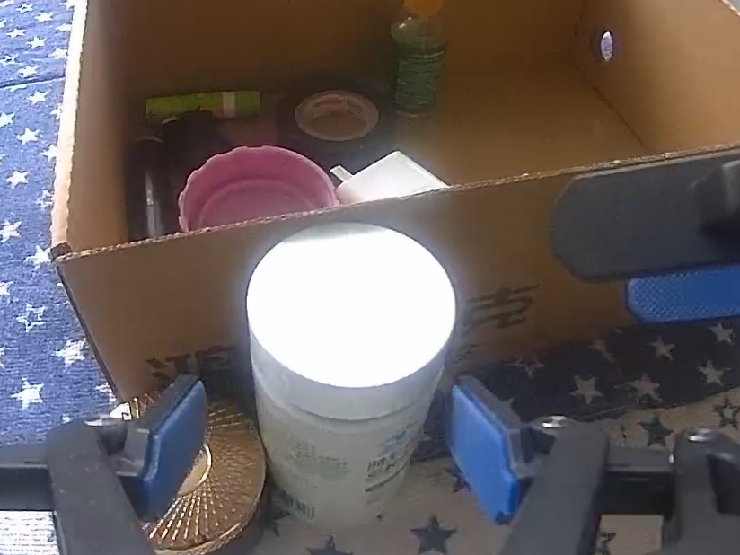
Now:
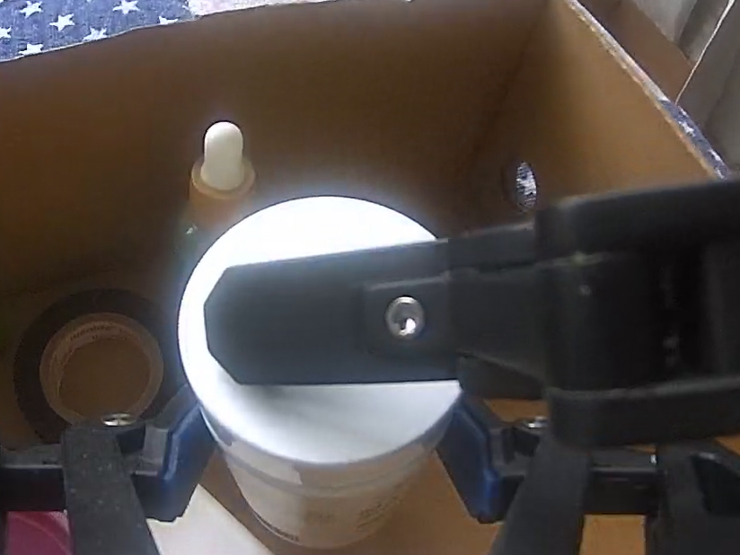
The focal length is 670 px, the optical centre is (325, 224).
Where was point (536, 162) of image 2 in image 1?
[615, 30]
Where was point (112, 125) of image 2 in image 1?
out of view
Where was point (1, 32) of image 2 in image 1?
out of view
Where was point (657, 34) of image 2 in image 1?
out of view
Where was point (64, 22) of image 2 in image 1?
out of view
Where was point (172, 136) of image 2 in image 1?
out of view
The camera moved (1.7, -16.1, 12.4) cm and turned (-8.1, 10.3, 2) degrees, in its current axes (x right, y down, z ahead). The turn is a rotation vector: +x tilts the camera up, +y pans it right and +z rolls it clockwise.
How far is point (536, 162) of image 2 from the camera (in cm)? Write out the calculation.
Same point in image 1: (615, 30)
Lens distortion: too large to triangulate
Depth by eye ~ 26.9 cm
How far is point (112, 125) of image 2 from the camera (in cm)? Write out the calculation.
Same point in image 1: out of view, so can't triangulate
Depth by eye ~ 20.5 cm
